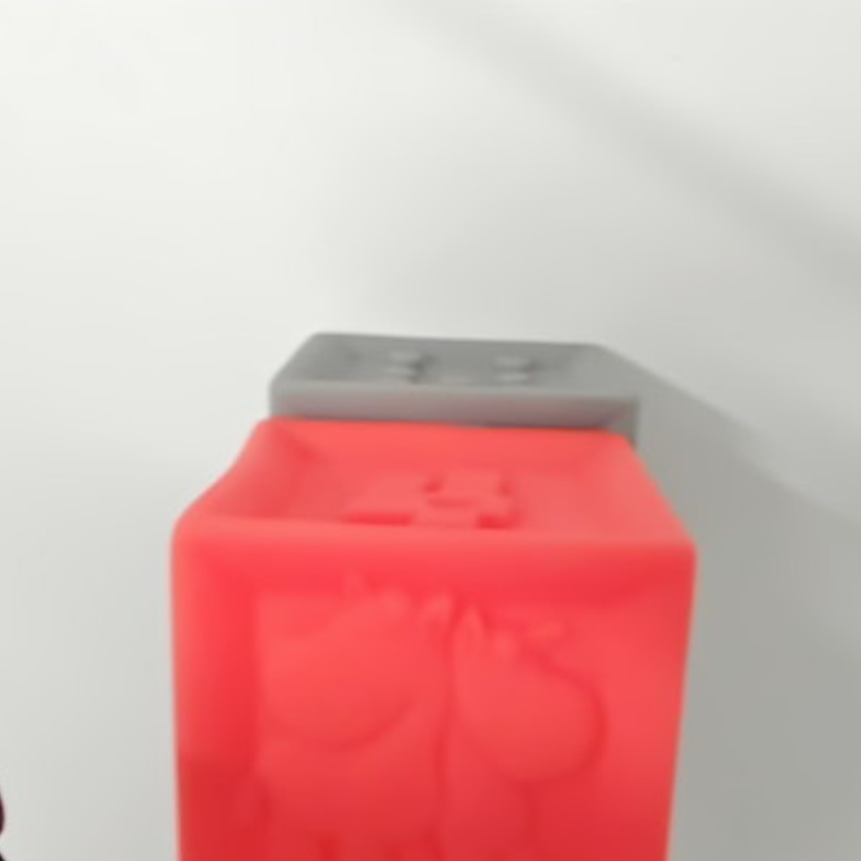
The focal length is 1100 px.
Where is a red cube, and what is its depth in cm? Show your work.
Location: (433, 614)
Opposite edges: (176, 697), (678, 712)
Span in pixels = sqrt((678 - 176)^2 + (712 - 697)^2) = 502 px
True span: about 5.2 cm
Depth = focal length * true span / span in pixels = 1100 * 5.2 / 502 = 11.4 cm
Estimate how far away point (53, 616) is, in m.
0.219
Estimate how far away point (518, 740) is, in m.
0.116
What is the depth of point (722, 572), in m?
0.216
